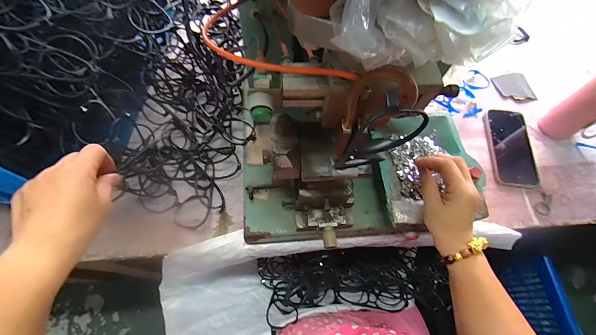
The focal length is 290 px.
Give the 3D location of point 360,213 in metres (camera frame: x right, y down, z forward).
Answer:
(0.096, 0.071, 0.451)

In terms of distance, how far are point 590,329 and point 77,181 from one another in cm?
178.6

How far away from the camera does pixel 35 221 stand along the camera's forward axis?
0.254 m

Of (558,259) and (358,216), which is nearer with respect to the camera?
(358,216)

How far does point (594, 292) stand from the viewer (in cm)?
122.1

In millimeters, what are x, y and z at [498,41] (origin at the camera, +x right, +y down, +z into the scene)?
(96, -60, 139)

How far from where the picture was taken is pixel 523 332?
34.6cm

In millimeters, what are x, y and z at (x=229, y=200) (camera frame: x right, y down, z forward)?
(-115, 55, 490)

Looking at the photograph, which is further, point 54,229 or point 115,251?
point 115,251

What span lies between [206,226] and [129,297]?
33.32 inches

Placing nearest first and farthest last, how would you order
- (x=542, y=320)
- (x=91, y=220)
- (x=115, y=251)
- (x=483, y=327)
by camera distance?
1. (x=91, y=220)
2. (x=483, y=327)
3. (x=115, y=251)
4. (x=542, y=320)

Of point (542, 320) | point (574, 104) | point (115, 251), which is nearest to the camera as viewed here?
point (115, 251)

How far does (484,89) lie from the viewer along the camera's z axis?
619mm

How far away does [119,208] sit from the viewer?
1.504ft

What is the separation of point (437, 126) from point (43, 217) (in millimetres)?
534

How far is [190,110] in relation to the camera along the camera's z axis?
0.523 m

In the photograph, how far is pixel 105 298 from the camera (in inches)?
42.00

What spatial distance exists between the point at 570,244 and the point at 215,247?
1485mm

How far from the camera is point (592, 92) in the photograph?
18.93 inches

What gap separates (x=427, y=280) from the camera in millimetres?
623

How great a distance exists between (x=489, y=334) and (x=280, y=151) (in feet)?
1.104

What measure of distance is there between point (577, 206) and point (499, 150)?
156mm
